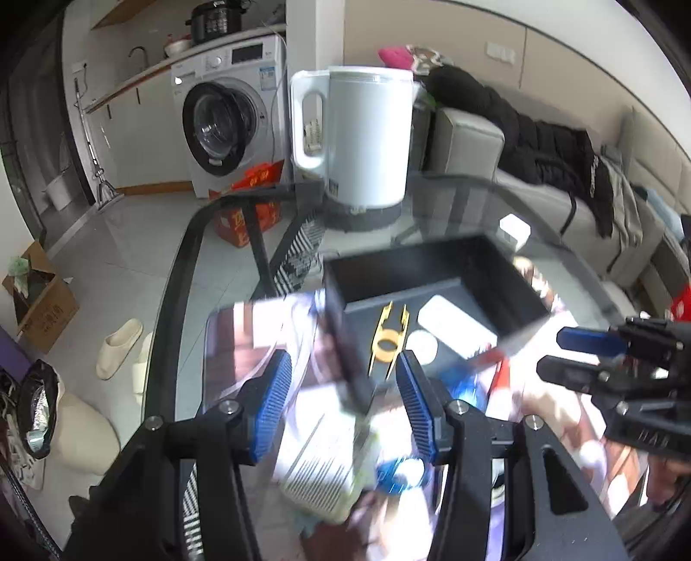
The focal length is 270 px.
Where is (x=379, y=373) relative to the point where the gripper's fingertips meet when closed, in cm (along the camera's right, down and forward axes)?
(3.1, 4.0, 8.9)

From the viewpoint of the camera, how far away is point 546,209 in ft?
2.540

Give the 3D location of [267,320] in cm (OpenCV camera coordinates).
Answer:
(-7.8, 3.4, 26.1)

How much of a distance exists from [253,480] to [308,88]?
1.514ft

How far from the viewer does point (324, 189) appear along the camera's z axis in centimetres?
44.7

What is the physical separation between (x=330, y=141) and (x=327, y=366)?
330 mm

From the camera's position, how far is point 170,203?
1.350m

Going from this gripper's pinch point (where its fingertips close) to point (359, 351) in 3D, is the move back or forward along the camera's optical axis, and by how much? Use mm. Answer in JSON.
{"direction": "forward", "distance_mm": 28}

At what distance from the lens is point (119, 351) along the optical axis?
2.078 ft

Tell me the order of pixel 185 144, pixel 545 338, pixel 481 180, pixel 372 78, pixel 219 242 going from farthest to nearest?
pixel 185 144 → pixel 481 180 → pixel 219 242 → pixel 372 78 → pixel 545 338

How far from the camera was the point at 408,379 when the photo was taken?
0.097m

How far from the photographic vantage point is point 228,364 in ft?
0.735

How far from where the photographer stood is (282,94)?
871 mm

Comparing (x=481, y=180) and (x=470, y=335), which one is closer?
(x=470, y=335)

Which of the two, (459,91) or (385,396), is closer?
(385,396)

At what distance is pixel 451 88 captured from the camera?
29.70 inches

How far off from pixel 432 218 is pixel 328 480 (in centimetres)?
38.5

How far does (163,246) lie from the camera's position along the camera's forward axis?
3.512 ft

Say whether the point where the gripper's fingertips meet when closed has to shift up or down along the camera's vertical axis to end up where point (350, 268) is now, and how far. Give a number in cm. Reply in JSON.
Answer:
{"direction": "up", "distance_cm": 5.0}

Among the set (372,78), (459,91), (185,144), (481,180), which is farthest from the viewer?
(185,144)

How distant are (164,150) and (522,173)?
1897 mm

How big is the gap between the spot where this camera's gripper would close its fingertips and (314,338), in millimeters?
121

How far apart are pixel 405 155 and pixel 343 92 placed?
5.99 inches

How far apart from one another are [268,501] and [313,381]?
112mm

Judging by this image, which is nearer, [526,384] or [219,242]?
[526,384]

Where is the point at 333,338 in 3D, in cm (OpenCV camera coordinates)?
(-1.0, 4.9, 24.8)

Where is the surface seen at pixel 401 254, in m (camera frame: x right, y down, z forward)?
(0.053, -0.030, 0.236)
